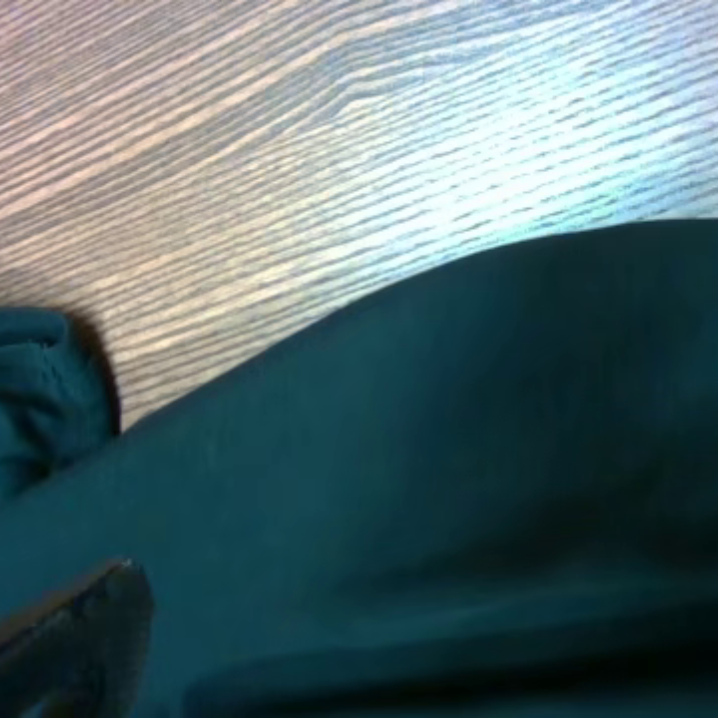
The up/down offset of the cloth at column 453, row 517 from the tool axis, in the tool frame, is 7.8cm down.
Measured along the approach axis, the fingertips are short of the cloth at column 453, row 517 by 11.5cm.
